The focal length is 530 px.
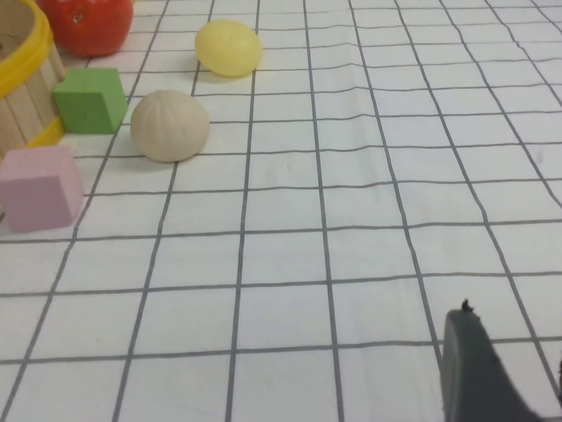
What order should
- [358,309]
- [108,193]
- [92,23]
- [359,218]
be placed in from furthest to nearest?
1. [92,23]
2. [108,193]
3. [359,218]
4. [358,309]

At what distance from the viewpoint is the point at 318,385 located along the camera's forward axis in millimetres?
236

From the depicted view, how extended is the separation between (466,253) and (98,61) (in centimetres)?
35.7

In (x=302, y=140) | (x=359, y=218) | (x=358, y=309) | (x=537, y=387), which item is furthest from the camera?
(x=302, y=140)

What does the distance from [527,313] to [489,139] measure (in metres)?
0.15

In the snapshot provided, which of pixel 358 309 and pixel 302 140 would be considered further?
pixel 302 140

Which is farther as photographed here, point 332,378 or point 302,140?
point 302,140

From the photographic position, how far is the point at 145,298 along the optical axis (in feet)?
0.92

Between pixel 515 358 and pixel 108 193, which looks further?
pixel 108 193

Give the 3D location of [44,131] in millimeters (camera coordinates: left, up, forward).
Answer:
(160, 54, 375)

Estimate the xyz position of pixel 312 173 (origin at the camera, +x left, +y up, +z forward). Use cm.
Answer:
(-2.1, 2.5, 35.0)

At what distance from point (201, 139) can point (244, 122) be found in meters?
0.05

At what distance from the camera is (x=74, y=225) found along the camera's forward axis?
32.3 cm

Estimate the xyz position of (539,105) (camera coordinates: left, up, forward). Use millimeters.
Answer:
(-197, 80, 398)

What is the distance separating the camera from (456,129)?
379 mm

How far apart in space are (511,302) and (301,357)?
0.363 feet

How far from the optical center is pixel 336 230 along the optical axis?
308 mm

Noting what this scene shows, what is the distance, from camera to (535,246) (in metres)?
0.29

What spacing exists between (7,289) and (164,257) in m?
0.08

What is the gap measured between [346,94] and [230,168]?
0.13m

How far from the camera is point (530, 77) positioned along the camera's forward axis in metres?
0.43

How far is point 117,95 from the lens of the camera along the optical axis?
1.304ft

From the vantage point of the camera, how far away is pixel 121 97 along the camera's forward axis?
40.6cm
